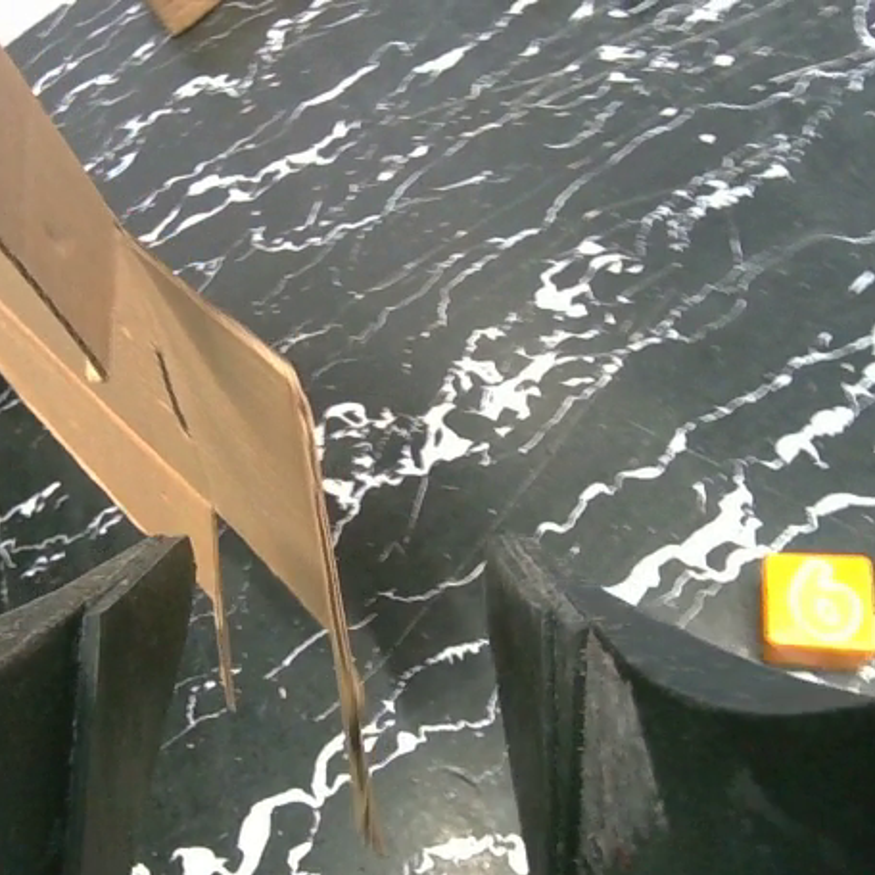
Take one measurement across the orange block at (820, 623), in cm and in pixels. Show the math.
True size ≈ 3.5 cm
Edge pixels: (820, 555), (820, 666)
Size in pixels = 666 - 555 = 111 px
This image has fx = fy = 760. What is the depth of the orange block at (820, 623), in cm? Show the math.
Distance = focal length · true size / size in pixels = 760 · 3.5 / 111 = 24.0 cm
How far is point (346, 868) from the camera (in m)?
0.270
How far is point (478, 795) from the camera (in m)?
0.263
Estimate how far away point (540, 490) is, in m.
0.302
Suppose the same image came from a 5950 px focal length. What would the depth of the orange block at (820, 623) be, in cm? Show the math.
Distance = focal length · true size / size in pixels = 5950 · 3.5 / 111 = 187.6 cm
